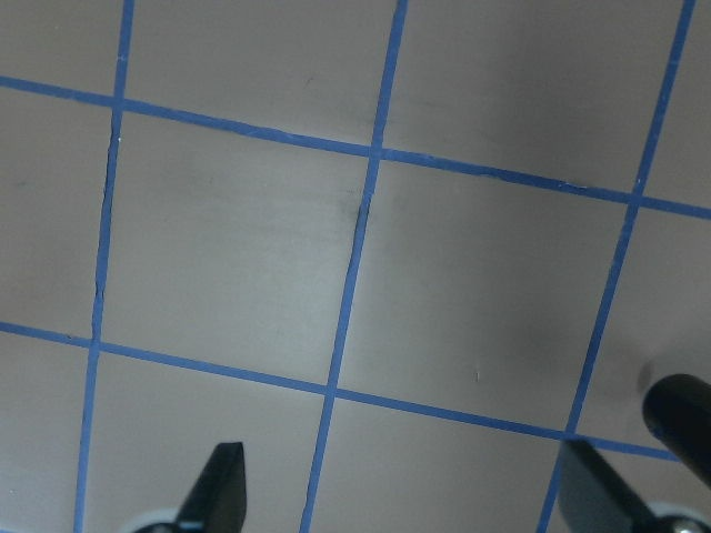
Measured from the camera, the spot at pixel x=419, y=52 is 454mm away.
The z-distance from the camera to the spot at pixel x=150, y=454 is 536mm.
The spot at pixel x=476, y=464 sits 521mm from the camera.
The depth of the spot at pixel x=410, y=466 is 524mm.
Measured from the camera, the spot at pixel x=290, y=333 is 505mm away.
Measured point to point, the spot at pixel x=419, y=52 and the spot at pixel x=290, y=333 are 287mm apart.
In this image, the depth of the spot at pixel x=620, y=280 is roughly 481mm.
The camera sees the spot at pixel x=186, y=190 at a depth of 486mm.
